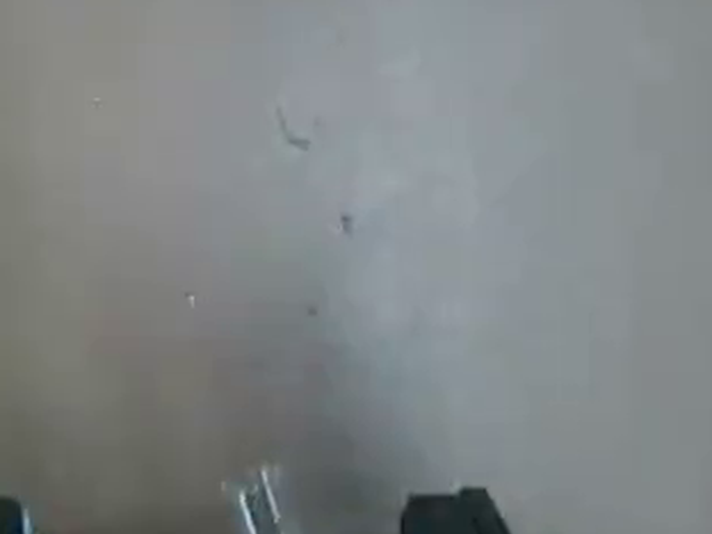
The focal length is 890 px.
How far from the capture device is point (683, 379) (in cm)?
29.7

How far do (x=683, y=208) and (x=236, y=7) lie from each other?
0.16 metres

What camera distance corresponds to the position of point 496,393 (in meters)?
0.29

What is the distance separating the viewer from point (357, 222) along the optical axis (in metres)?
0.30

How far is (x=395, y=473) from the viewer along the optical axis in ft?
0.96

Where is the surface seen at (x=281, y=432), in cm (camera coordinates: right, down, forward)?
(-2.5, 5.4, 29.1)

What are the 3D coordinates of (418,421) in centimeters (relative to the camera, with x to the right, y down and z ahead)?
(2.0, 5.0, 29.3)

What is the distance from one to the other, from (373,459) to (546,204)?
0.10 meters

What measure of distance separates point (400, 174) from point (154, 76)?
91mm

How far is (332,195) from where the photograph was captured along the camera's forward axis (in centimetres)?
29.7

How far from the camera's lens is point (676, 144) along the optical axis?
302mm

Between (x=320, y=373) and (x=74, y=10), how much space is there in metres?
0.15

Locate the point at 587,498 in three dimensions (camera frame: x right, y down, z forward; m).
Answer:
(0.074, 0.074, 0.293)

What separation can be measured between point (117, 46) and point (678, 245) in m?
0.20

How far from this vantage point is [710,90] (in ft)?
1.00

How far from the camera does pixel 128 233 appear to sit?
0.961ft

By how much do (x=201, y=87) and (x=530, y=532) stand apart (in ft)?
0.60

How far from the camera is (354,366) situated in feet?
0.96
